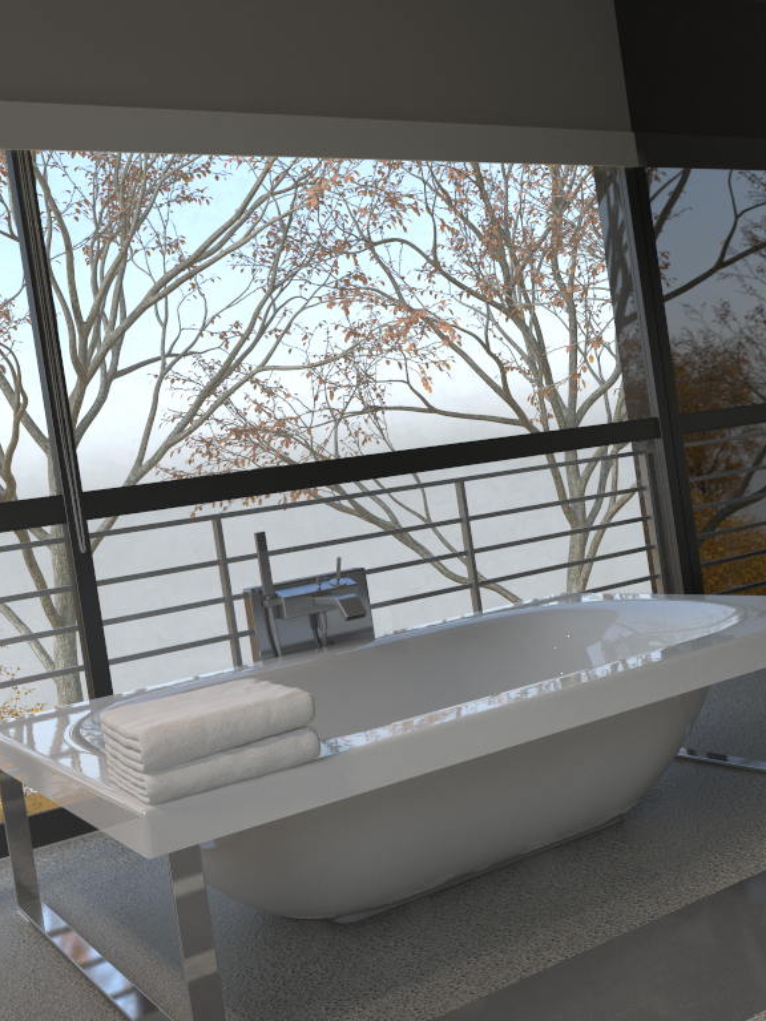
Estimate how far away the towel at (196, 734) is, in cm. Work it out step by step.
Opposite edges: (106, 762), (314, 715)
Real size ≈ 38.9 cm
Apparent size = sqrt((314 - 106)^2 + (762 - 715)^2) = 213 px
Focal length ≈ 1180 px
Distance from the camera = focal length * real size / apparent size = 1180 * 38.9 / 213 = 215.5 cm
